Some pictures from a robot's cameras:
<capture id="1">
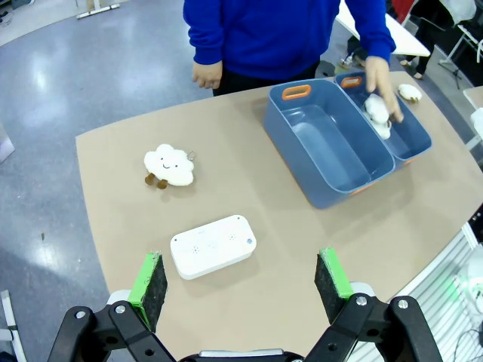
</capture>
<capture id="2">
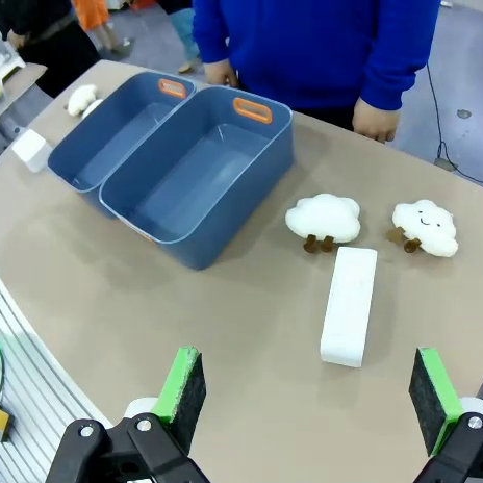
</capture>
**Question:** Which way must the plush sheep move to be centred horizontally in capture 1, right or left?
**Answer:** Right

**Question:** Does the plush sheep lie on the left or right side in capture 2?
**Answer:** Right

